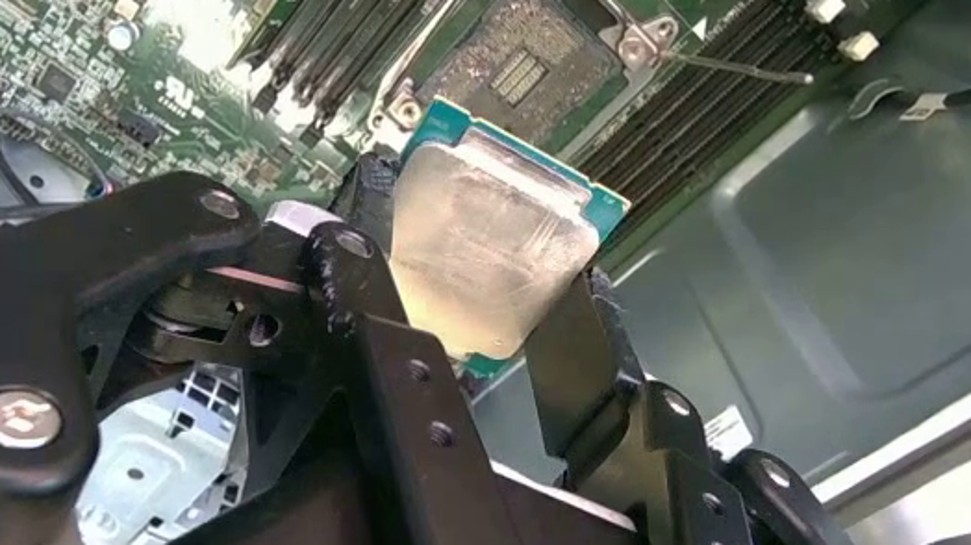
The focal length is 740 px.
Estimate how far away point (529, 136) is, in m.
0.283
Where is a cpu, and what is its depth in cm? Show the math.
Location: (486, 249)
Edge pixels: (392, 192), (562, 291)
Span in the image = √((562 − 392)² + (291 − 192)²) = 197 px
Real span ≈ 4.1 cm
Distance = focal length × real span / span in the image = 740 × 4.1 / 197 = 15.4 cm
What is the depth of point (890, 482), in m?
0.178
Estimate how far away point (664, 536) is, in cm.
8.7
